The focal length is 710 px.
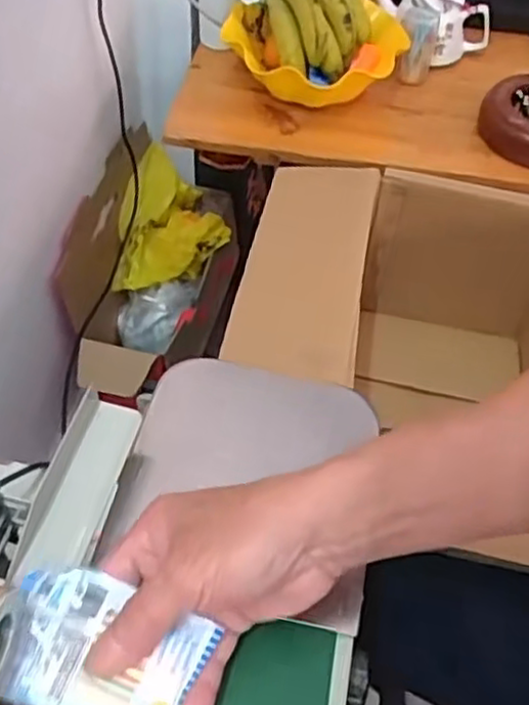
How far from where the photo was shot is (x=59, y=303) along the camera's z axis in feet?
3.251

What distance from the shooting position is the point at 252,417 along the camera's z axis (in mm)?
496

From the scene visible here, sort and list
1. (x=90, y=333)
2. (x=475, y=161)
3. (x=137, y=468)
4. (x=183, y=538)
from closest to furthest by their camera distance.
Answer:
(x=183, y=538) → (x=137, y=468) → (x=475, y=161) → (x=90, y=333)

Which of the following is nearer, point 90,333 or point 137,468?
point 137,468

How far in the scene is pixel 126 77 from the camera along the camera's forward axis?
1.055 meters

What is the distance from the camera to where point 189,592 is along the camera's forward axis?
336mm

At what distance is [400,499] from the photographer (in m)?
0.349

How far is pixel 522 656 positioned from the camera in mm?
526

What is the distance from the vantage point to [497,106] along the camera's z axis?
0.933m

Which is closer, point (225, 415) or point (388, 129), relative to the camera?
point (225, 415)

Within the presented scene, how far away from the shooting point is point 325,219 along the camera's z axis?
0.851 meters

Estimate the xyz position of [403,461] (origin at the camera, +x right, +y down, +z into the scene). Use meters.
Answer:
(0.068, 0.053, 0.346)

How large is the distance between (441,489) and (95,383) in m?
0.702

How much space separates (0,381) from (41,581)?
0.909 m

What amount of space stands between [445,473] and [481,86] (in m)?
0.882

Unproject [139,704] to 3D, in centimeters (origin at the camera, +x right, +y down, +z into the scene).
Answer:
(-6.0, 16.8, 35.5)

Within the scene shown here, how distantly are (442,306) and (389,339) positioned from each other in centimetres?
9.3

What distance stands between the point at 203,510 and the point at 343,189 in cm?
59.0

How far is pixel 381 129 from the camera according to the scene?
0.943 m

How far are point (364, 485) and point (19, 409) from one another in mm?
999

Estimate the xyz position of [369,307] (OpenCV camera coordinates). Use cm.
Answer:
(15.4, -6.6, 102.7)

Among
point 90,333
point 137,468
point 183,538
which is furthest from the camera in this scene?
point 90,333

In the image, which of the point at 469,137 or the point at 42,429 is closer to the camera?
the point at 469,137
